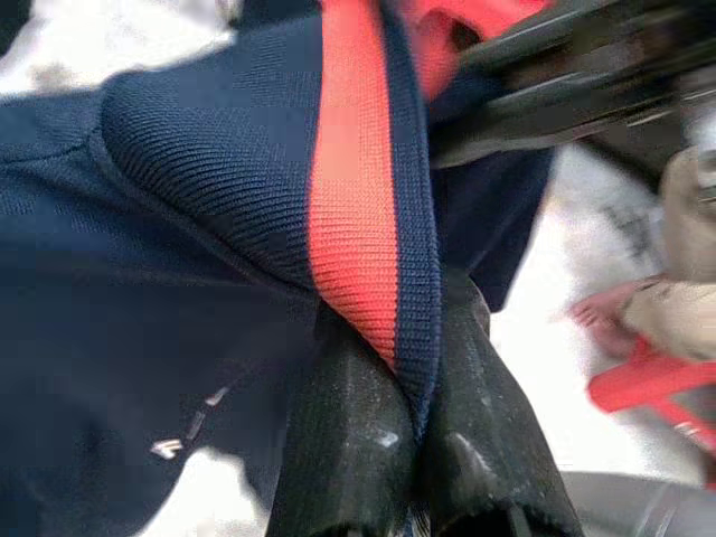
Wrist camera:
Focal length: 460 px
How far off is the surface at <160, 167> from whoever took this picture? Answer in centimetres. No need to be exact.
about 8 centimetres

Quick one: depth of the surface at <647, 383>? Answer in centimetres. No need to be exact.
about 86 centimetres

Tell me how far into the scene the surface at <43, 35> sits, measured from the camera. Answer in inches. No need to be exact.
about 42 inches

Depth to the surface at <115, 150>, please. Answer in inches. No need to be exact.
about 3 inches

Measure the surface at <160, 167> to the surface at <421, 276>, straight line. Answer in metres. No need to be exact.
about 0.05 metres

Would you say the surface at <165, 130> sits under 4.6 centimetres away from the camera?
no

